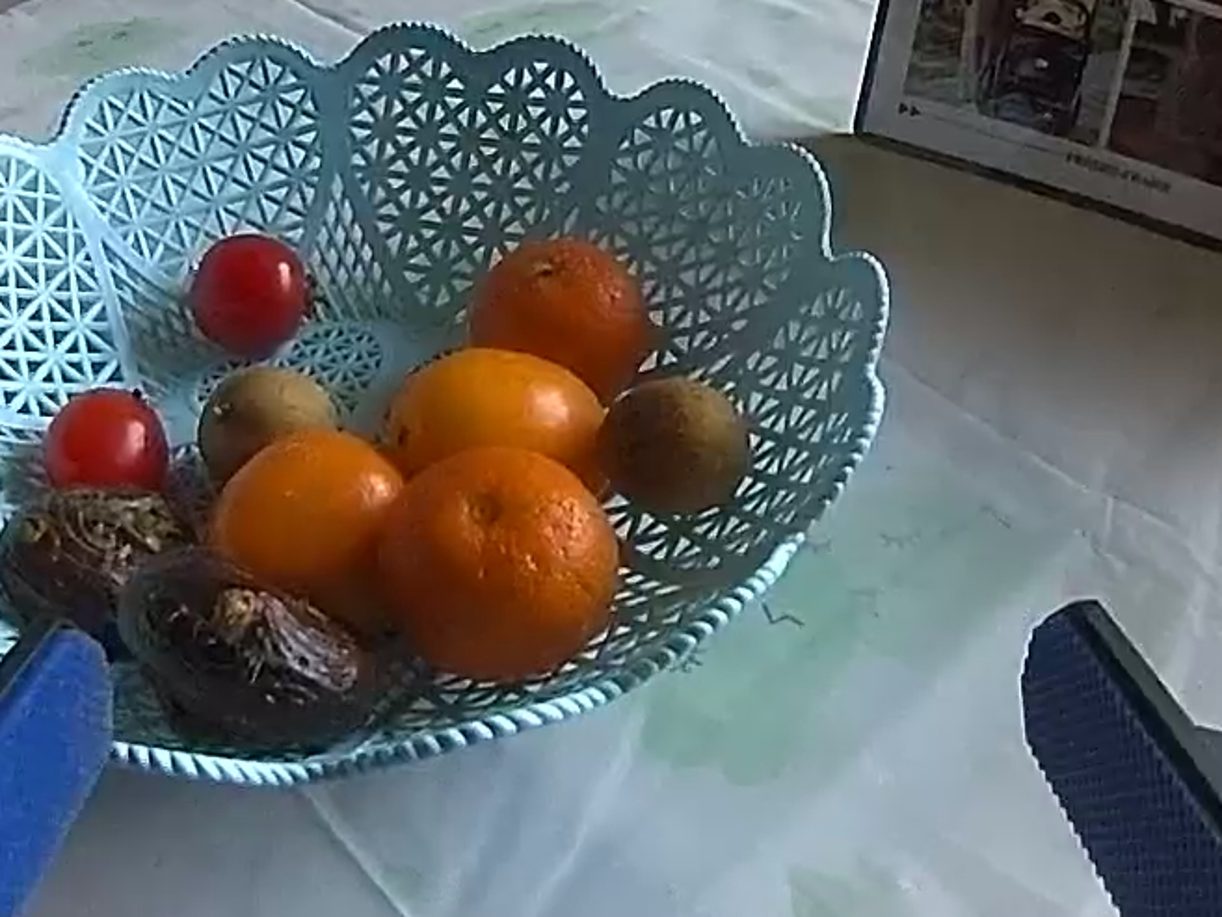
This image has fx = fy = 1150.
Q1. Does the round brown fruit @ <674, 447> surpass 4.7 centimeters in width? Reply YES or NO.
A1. NO.

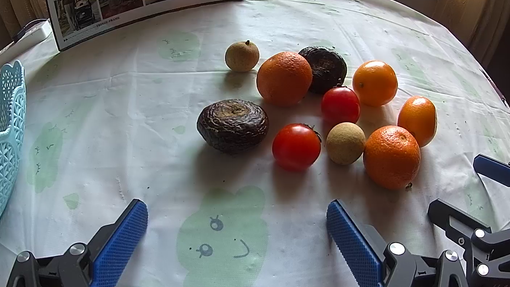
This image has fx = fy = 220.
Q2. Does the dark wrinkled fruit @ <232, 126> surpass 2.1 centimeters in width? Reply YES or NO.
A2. YES.

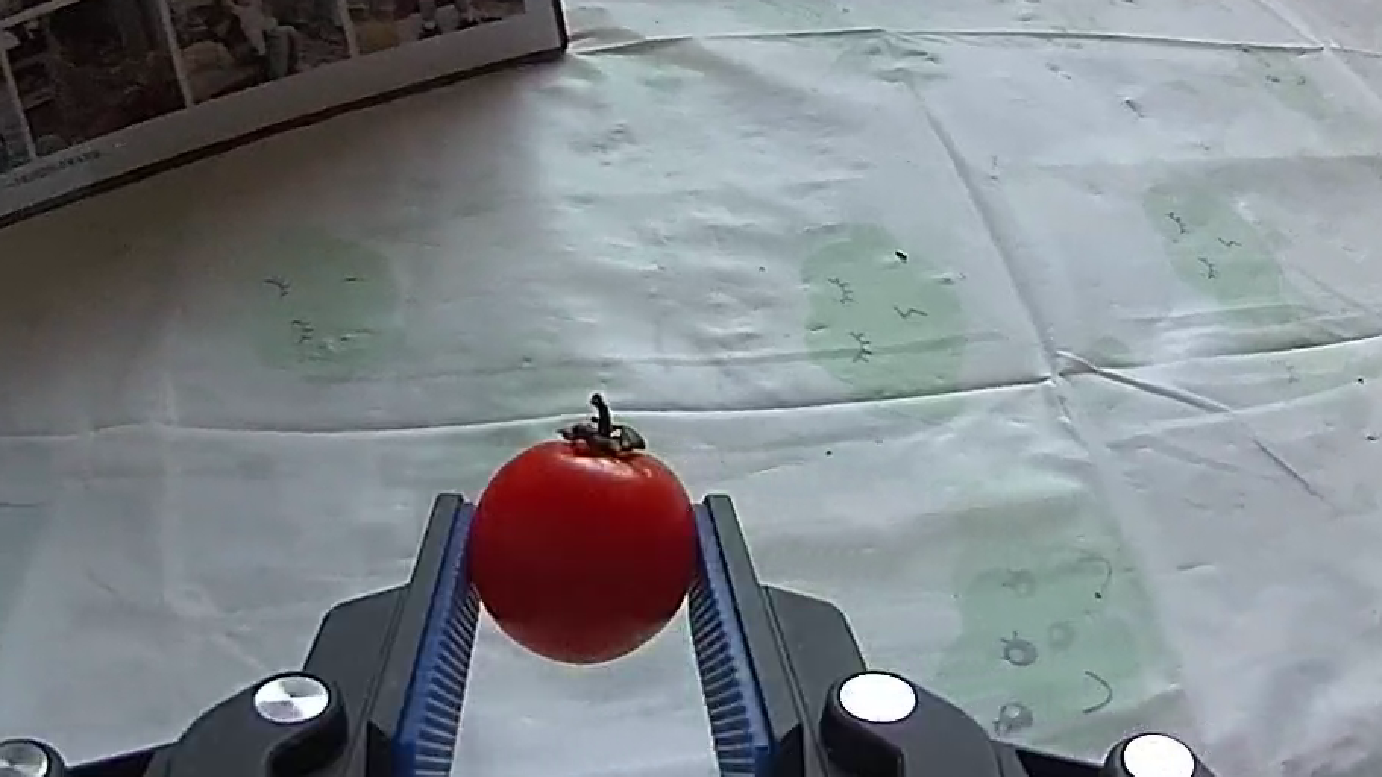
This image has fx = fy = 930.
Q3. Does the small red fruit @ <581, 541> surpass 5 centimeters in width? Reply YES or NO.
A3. NO.

